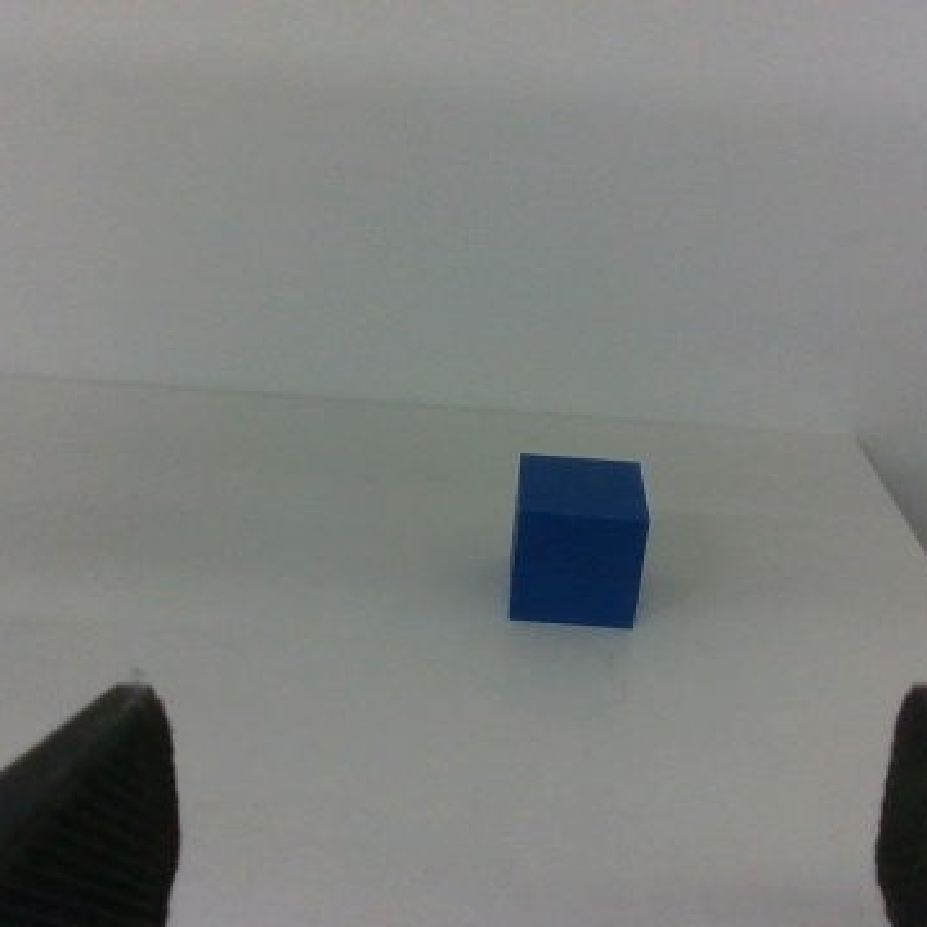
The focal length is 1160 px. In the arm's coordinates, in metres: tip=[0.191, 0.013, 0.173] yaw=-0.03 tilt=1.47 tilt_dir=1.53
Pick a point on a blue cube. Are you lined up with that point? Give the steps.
Blue cube: at (578, 539)
Going straight down, the gripper lands: below the picture
Offset right in the picture ≈ 0.047 m
Offset up in the picture ≈ 0.292 m
Picture right, in the arm's axes = (cos(yaw), sin(yaw)) = (cos(-0.03), sin(-0.03)) = (1.000, -0.030)
Picture up, in the arm's axes = (-sin(yaw), cos(yaw)) = (0.030, 1.000)
Move = offset right * picture right + offset up * picture up = 0.047 * (1.000, -0.030) + 0.292 * (0.030, 1.000) = (0.056, 0.291) m
New position = tip + move = (0.191, 0.013) + (0.056, 0.291) = (0.247, 0.304) m
Distance to move = sqrt(0.056^2 + 0.291^2) = 0.296 m
Lined up (within 0.02 m)? 0.296 >= 0.02, so no
